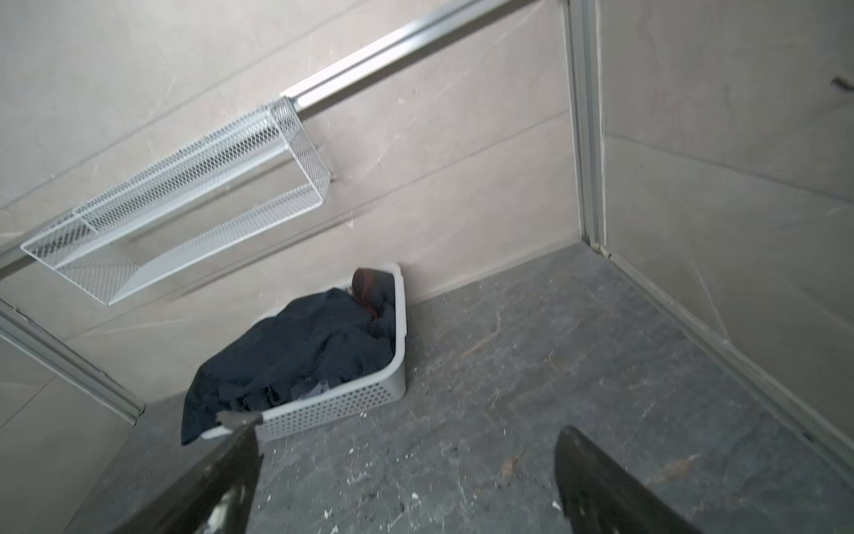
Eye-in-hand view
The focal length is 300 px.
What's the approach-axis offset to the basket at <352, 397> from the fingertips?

Something like 10.0 in.

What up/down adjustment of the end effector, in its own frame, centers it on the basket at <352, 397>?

You'd move 10.8 in down.

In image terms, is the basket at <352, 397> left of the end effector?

Yes

